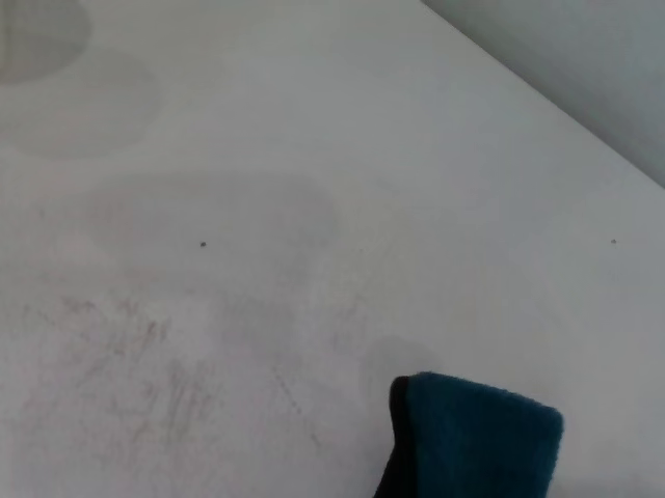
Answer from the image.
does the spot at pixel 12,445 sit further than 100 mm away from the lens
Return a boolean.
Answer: true
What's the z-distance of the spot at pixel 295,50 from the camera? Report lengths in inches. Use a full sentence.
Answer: The depth of the spot at pixel 295,50 is 12.7 in.
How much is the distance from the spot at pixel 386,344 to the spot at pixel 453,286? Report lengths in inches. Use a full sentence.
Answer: The distance from the spot at pixel 386,344 to the spot at pixel 453,286 is 1.7 in.
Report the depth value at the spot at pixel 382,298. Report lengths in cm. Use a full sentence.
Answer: The spot at pixel 382,298 has a depth from the camera of 25.2 cm.
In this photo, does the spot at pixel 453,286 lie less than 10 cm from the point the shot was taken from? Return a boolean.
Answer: false
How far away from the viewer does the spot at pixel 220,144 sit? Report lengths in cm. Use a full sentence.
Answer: In this image, the depth of the spot at pixel 220,144 is roughly 28.0 cm.
